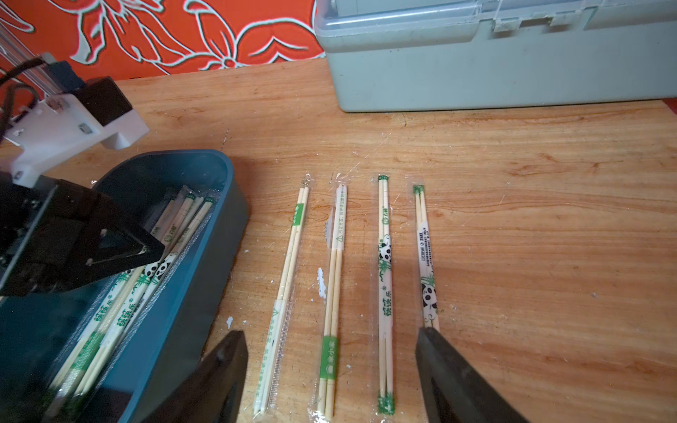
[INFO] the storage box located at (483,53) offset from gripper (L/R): right: 15.8 cm
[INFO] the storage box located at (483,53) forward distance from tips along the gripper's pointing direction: 22.9 cm
